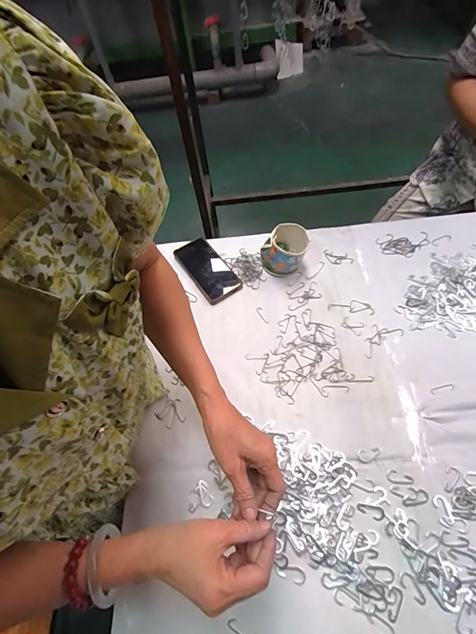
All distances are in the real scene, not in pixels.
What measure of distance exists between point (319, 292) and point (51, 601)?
583 millimetres

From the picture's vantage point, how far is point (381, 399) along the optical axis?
0.55 metres

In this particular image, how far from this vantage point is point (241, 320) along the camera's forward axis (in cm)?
64.5

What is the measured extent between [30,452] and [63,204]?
0.19 meters

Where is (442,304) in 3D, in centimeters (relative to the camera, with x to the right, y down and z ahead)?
(39.1, -2.3, 62.7)

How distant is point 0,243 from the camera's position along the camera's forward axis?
0.19 m

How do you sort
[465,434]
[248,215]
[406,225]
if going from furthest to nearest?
[248,215]
[406,225]
[465,434]

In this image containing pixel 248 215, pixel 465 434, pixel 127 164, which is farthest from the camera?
pixel 248 215

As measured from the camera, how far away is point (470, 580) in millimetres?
421

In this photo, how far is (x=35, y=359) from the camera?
23.3cm

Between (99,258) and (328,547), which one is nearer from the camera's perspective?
(99,258)

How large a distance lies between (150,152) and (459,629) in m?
0.62

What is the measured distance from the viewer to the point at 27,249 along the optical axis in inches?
8.43

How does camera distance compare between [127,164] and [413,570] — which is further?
[413,570]

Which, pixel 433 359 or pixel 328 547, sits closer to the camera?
pixel 328 547

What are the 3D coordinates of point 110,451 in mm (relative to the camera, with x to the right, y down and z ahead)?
(-136, 143, 348)

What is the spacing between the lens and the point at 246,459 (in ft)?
1.13

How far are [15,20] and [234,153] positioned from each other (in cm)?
214.6

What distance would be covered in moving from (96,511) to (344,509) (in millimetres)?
346

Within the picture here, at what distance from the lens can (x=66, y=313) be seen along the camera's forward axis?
24.6 cm

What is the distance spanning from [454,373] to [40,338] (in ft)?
2.00

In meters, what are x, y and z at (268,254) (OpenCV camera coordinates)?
(0.062, -0.127, 0.668)

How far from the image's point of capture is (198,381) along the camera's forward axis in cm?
37.2
